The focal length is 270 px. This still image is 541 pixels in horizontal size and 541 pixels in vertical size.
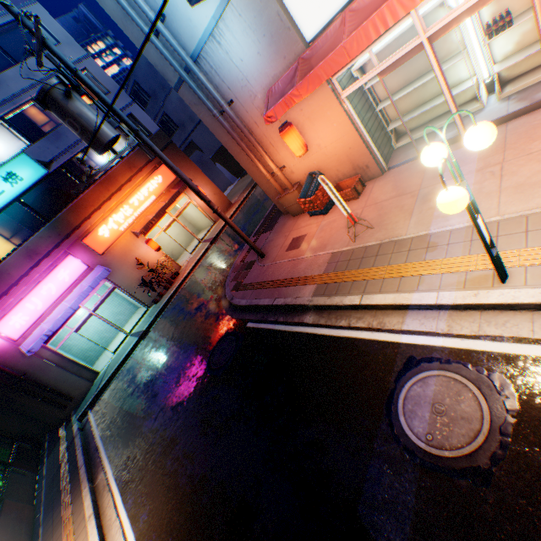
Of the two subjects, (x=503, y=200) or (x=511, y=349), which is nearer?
(x=511, y=349)

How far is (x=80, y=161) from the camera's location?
20.9 ft

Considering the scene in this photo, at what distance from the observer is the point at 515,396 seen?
308 cm

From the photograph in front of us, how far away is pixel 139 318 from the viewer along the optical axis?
17.0m

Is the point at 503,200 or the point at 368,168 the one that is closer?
the point at 503,200

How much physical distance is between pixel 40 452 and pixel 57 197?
41.5 feet

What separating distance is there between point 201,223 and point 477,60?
18.1 metres

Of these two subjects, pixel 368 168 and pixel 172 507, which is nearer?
pixel 172 507

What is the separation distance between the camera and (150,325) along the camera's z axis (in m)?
14.7

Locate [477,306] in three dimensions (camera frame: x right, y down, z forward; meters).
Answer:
(2.95, 0.51, 3.87)

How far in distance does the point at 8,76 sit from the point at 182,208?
10161 millimetres

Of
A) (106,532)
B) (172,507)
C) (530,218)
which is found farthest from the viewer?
(106,532)

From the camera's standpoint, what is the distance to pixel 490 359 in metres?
3.46

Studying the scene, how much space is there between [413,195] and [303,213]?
172 inches

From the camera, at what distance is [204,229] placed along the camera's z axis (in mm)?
21578

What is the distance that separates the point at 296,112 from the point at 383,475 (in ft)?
27.1

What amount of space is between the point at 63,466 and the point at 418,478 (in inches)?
486

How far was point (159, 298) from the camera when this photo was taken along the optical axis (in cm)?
1677

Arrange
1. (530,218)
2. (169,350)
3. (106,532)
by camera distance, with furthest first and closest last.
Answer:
(169,350)
(106,532)
(530,218)

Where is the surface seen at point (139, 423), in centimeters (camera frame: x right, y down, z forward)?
(-420, 487, 863)

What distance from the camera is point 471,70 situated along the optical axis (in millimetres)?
6738

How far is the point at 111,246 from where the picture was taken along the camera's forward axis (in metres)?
15.5

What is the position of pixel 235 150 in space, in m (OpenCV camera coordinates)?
(-1.27, -4.35, 9.77)
